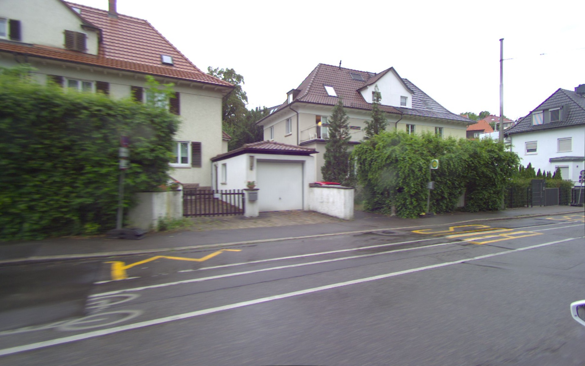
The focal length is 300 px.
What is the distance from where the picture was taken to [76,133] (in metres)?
7.33

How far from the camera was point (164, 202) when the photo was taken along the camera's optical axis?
32.6 feet

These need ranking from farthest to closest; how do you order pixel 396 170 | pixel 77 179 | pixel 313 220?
pixel 396 170 → pixel 313 220 → pixel 77 179

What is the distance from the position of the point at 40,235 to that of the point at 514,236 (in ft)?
41.5

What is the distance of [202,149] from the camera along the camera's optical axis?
18.9 m

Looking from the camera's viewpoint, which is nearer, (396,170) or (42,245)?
(42,245)

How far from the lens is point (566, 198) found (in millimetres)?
23465

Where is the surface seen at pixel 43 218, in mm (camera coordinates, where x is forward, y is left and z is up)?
(7155, 6001, -757)

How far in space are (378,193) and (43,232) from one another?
12.3 metres

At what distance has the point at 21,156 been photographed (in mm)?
6854

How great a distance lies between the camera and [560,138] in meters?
31.6

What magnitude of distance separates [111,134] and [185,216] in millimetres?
4946

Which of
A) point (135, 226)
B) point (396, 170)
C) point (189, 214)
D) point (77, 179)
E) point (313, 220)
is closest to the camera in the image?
point (77, 179)

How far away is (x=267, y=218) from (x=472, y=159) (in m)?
10.9

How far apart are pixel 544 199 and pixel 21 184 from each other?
93.5 feet

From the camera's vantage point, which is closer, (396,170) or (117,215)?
(117,215)

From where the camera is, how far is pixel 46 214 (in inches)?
283

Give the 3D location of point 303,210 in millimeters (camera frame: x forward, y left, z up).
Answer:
(13848, -409, -1142)

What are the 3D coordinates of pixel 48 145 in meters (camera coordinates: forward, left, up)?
(7.13, 5.85, 0.90)

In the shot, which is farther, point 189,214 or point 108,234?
point 189,214

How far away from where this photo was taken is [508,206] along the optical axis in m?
18.5

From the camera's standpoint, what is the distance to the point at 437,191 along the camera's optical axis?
1451 cm

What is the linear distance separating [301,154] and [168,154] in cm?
723
